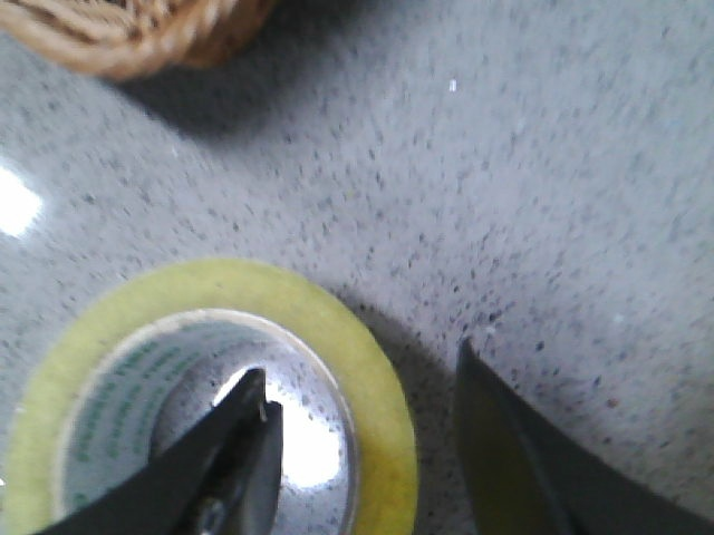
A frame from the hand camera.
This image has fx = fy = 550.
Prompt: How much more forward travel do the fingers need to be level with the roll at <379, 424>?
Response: approximately 2.0 centimetres

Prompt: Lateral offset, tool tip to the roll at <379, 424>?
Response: right 0.4 centimetres

